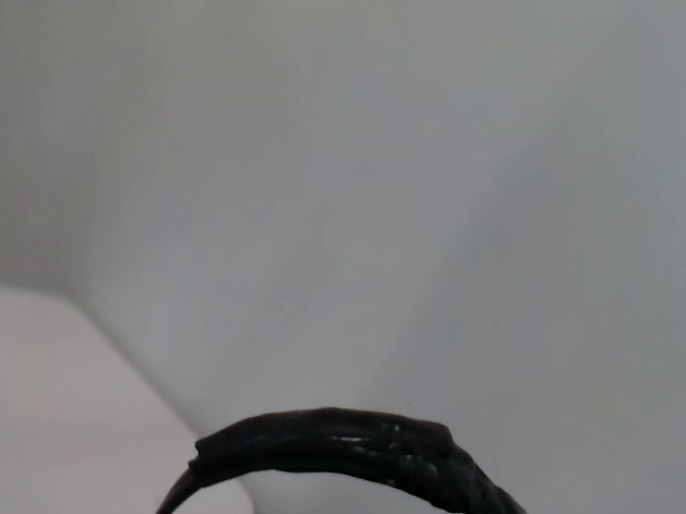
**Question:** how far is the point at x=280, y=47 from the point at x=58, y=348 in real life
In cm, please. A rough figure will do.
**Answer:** approx. 40 cm

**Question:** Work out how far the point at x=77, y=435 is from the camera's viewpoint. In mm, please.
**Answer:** approx. 572 mm

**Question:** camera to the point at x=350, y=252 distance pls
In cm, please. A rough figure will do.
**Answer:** approx. 58 cm

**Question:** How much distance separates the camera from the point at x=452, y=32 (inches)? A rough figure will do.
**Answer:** approx. 22 in

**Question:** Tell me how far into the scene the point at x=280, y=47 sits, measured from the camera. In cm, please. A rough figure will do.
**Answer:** approx. 68 cm

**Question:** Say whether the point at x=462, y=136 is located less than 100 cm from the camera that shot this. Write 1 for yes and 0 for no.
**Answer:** 1

